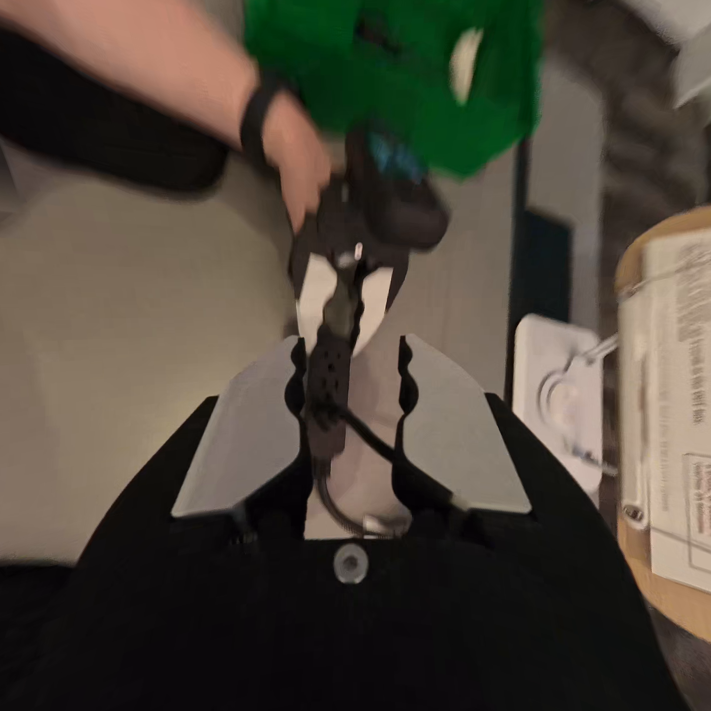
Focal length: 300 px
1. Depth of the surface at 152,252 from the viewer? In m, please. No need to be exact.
0.27
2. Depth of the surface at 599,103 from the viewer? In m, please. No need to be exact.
0.52
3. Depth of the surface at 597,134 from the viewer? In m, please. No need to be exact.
0.51
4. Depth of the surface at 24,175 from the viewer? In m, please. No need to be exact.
0.25
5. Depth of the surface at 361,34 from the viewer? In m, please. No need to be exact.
0.35
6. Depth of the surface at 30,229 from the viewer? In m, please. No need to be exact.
0.25
